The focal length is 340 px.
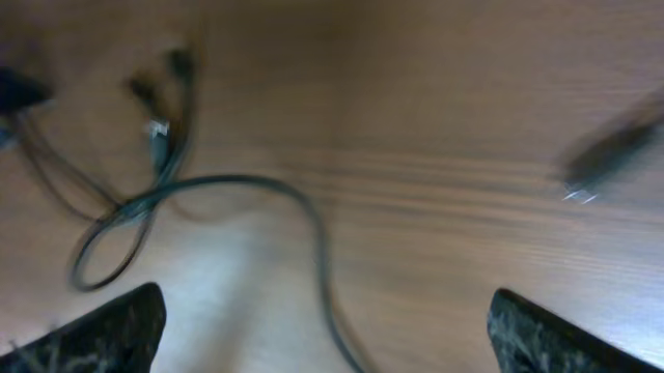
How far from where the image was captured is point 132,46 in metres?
0.31

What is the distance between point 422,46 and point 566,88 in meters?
0.08

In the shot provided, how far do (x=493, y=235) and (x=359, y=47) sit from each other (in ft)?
0.48

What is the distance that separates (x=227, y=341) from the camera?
0.32 m

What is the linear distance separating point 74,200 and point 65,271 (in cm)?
10.3

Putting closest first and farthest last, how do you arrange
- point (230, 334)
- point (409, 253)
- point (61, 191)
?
point (409, 253) → point (230, 334) → point (61, 191)

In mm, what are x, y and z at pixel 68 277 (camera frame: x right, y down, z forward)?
(-325, 115, 417)

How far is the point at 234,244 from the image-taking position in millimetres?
293

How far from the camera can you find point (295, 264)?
0.885 feet

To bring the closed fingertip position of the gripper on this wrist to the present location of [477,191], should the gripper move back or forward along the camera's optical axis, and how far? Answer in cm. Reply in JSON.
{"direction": "forward", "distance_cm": 10.9}

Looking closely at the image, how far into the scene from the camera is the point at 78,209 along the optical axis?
1.261 ft

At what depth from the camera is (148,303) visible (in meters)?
0.09

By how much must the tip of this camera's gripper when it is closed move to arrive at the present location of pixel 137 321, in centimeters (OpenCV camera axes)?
(-4.7, -0.1, -1.3)

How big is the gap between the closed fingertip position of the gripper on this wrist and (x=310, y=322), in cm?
19.4

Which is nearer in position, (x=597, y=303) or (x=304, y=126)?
(x=597, y=303)

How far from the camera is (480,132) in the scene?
0.20m

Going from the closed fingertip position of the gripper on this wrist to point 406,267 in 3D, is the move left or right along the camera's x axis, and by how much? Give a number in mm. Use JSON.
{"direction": "right", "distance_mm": 53}

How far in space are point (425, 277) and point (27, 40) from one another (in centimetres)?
48.2

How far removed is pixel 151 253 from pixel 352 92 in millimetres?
263

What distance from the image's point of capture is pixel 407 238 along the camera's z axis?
227 millimetres

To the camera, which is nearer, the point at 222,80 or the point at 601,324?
the point at 601,324

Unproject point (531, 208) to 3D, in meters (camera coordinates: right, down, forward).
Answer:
(0.117, 0.014, 0.193)

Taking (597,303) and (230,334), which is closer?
(597,303)

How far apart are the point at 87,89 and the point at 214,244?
213 mm

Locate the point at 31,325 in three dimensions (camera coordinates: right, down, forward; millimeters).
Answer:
(-428, 203, 480)

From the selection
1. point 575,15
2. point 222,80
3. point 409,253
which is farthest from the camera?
point 222,80

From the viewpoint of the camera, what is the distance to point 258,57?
25.2 centimetres
